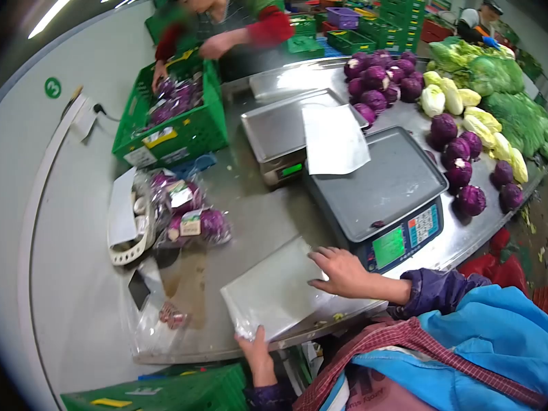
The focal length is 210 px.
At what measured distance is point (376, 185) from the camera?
17.80 inches

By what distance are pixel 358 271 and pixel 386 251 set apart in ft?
0.58

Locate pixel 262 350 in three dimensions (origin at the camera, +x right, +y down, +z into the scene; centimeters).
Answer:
(-2.8, 30.2, 36.7)

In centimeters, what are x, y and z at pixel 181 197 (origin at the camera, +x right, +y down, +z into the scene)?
(-25.9, -2.3, 55.1)

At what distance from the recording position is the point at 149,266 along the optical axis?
578 mm

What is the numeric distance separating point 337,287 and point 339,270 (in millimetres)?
32

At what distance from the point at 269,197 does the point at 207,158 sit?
0.896 ft

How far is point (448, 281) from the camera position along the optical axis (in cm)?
23.3

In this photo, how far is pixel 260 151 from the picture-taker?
21.75 inches

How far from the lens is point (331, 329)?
43.0 cm

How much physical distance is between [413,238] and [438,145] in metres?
0.46

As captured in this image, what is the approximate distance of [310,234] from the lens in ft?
1.79

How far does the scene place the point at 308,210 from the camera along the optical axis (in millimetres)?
585

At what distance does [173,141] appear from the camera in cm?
63.2

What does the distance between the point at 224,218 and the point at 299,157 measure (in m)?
0.27

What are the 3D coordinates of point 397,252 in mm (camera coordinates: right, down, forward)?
(305, 118, 453)

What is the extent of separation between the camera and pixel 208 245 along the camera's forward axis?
53.5 centimetres
